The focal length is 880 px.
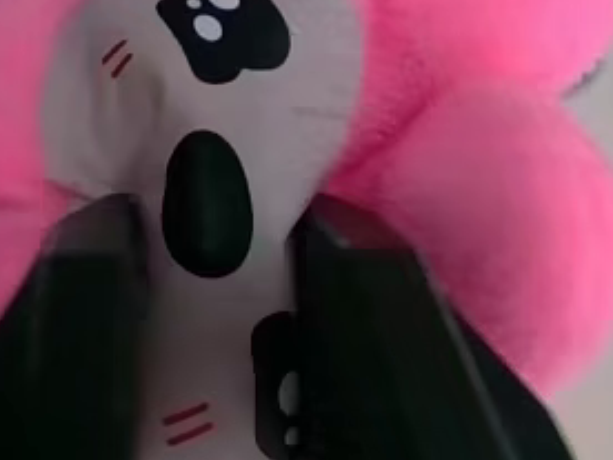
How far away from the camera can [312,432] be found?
0.084 meters

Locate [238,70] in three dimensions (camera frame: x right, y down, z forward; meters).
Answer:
(-0.007, -0.017, 0.093)

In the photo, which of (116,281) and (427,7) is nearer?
(116,281)

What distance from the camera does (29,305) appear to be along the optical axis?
0.071 metres

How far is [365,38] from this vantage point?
10.2 cm

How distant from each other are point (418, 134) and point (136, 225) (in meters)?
0.034

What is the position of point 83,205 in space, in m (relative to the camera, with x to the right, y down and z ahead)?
(-0.026, -0.003, 0.100)

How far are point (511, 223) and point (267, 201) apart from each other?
0.97 inches

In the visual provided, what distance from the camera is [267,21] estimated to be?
9.5 cm

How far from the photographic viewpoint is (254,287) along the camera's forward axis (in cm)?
9.0

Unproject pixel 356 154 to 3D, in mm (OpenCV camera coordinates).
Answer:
(5, -9, 101)

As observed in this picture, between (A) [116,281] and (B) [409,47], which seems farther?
(B) [409,47]

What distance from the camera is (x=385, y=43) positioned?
0.103 m

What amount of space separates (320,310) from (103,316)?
0.019 m

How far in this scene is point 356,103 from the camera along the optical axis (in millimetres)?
98

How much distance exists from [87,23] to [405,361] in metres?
0.055

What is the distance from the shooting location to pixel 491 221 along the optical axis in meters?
0.095

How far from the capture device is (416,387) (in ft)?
0.227

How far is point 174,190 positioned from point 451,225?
0.029 m

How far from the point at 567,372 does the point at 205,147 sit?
0.044m
